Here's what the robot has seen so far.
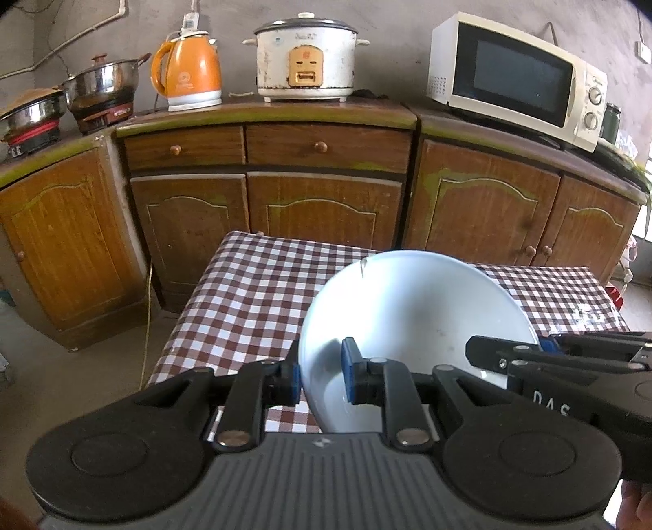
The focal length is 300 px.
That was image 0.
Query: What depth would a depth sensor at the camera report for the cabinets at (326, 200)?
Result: Depth: 69.5 cm.
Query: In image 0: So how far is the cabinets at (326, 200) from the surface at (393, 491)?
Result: About 68.5 cm, straight-line.
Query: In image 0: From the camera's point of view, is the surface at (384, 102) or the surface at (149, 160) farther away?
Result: The surface at (384, 102) is further away.
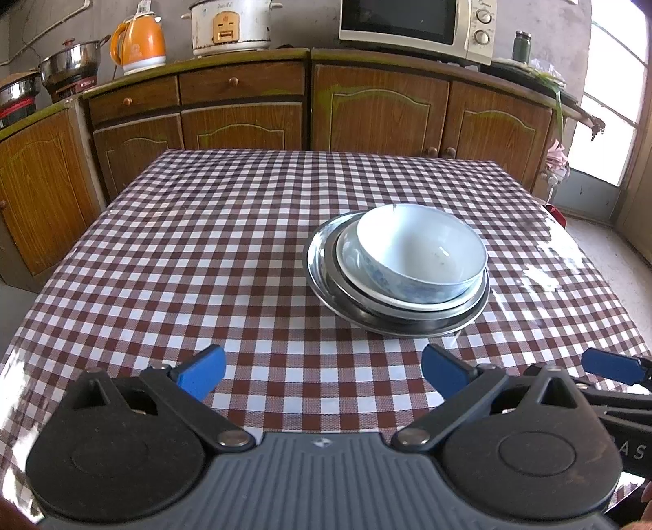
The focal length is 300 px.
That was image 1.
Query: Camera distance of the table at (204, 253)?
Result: The camera is 37.6 cm from the table at (204, 253).
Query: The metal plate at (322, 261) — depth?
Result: About 31.7 cm from the camera.
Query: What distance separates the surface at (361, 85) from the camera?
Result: 68.3 cm from the camera.
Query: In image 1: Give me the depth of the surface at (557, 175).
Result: About 91.4 cm.
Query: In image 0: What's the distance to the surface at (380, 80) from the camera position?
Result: Maybe 87.7 cm.
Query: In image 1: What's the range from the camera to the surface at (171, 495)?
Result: About 4.0 cm.
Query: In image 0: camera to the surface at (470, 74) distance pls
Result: Somewhere near 51.4 cm.
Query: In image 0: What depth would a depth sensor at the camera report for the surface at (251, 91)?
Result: Close to 92.3 cm.
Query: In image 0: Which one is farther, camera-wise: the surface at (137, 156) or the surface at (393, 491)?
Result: I think the surface at (137, 156).
